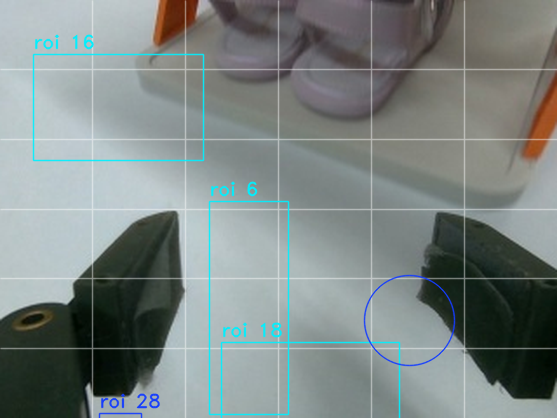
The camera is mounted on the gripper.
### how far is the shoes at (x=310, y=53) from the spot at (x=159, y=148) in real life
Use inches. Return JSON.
{"answer_in": 4.2}

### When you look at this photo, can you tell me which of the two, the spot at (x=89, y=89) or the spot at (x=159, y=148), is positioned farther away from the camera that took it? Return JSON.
{"answer": "spot at (x=89, y=89)"}

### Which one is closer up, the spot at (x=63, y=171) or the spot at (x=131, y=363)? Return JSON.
{"answer": "spot at (x=131, y=363)"}

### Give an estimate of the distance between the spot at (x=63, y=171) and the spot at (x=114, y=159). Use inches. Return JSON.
{"answer_in": 1.1}

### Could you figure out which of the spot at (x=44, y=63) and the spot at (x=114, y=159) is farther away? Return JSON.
{"answer": "spot at (x=44, y=63)"}

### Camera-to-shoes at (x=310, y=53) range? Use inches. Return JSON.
{"answer_in": 9.0}

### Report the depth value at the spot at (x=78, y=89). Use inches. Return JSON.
{"answer_in": 9.9}

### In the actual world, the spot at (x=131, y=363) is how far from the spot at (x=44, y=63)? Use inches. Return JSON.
{"answer_in": 11.4}

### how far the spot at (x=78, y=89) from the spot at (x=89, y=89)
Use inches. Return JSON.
{"answer_in": 0.3}

